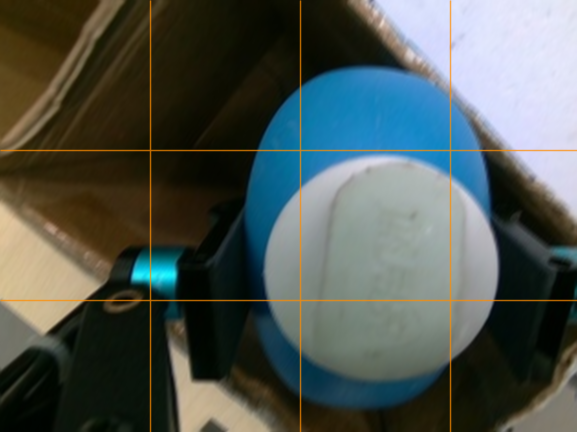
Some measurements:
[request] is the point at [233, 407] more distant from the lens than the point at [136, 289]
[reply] yep
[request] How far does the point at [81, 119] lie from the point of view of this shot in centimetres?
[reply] Roughly 12.2 cm from the viewpoint.
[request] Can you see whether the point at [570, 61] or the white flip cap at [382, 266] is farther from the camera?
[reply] That's the point at [570, 61].
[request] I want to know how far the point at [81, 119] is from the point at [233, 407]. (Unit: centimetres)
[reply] The distance is about 26.8 cm.
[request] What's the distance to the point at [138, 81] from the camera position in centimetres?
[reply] About 13.5 cm from the camera.
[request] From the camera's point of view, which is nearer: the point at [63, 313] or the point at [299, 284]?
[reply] The point at [299, 284] is nearer the lens.
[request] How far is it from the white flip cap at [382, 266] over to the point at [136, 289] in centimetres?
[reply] Somewhere around 4.5 cm.
